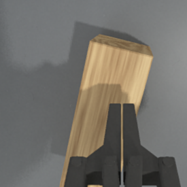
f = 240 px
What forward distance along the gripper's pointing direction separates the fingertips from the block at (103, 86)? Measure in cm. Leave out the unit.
2.3

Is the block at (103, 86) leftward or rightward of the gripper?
left

